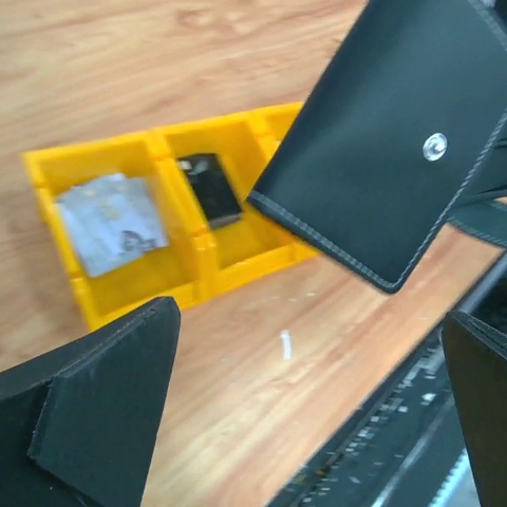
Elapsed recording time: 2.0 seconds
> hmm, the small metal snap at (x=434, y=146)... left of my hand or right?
right
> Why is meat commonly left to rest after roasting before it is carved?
Resting helps the meat retain its juices when it is carved.
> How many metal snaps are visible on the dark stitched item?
There is one metal snap visible on the dark stitched item.
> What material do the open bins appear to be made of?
The open bins appear to be made of plastic.
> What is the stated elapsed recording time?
The stated elapsed recording time is 2.0 seconds.
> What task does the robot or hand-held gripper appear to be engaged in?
It appears to be handling a dark item with a snap above some open bins.
